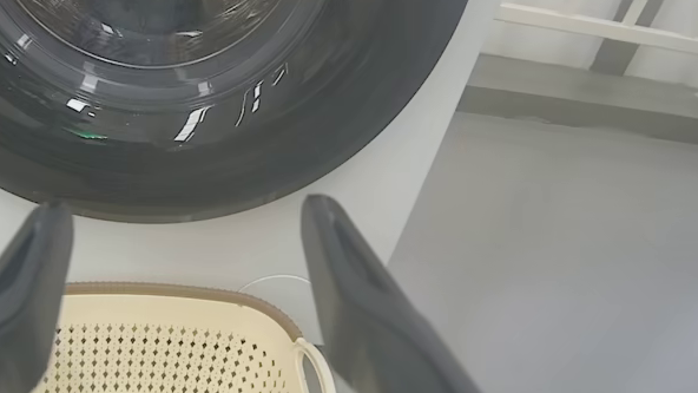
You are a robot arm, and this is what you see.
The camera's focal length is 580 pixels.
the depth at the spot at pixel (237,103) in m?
0.454 m
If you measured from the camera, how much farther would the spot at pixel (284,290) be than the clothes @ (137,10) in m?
0.192 m
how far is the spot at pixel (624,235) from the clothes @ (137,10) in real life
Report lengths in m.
0.956 m
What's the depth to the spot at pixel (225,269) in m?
0.583 m
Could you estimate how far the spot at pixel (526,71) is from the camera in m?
1.550 m
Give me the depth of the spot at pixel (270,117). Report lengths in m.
0.450 m
